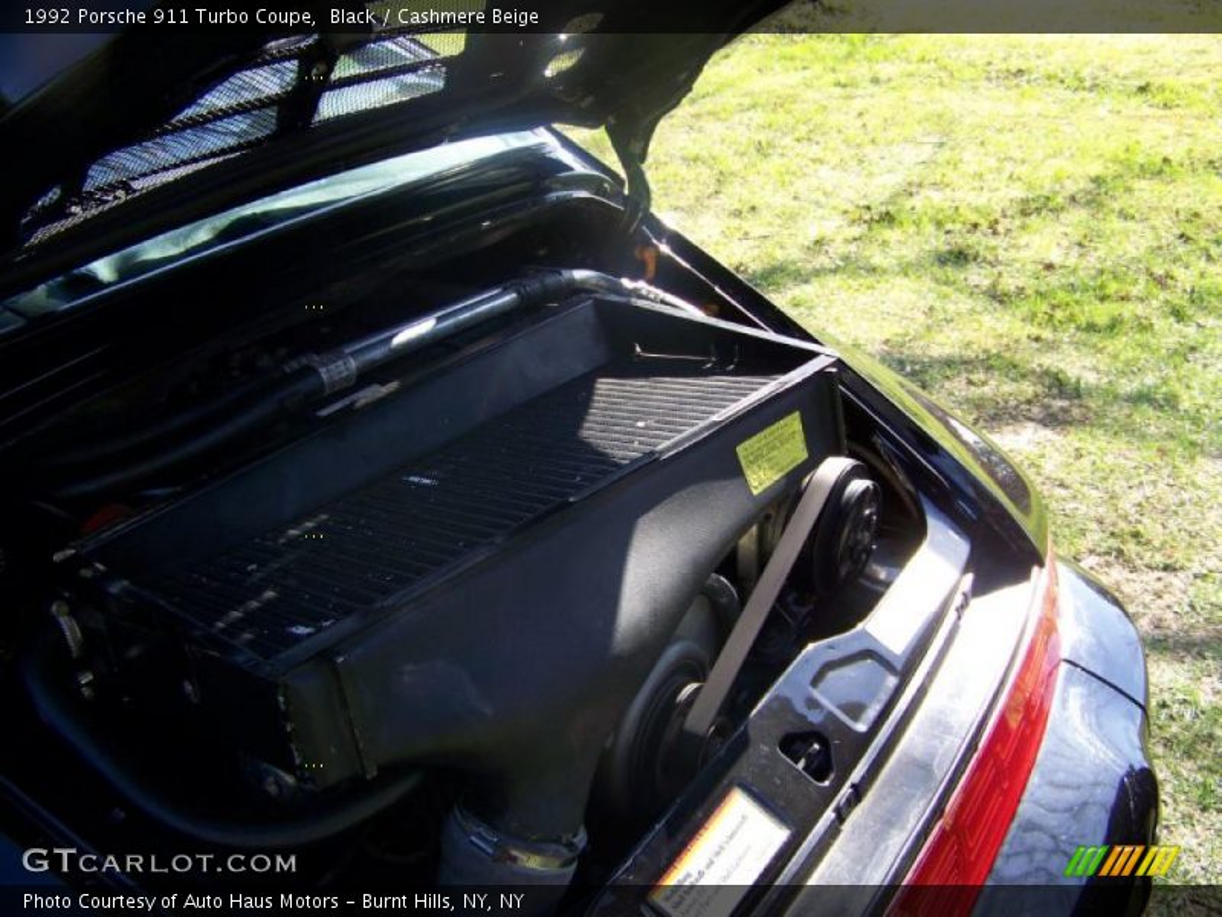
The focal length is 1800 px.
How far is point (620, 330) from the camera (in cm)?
177.0
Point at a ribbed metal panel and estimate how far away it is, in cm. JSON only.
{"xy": [445, 502], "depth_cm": 149.9}
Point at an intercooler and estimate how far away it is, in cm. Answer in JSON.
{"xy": [469, 549], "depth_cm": 139.1}
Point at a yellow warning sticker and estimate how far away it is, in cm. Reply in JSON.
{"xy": [773, 453], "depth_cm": 156.9}
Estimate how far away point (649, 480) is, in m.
1.47
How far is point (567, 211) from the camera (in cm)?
185.8
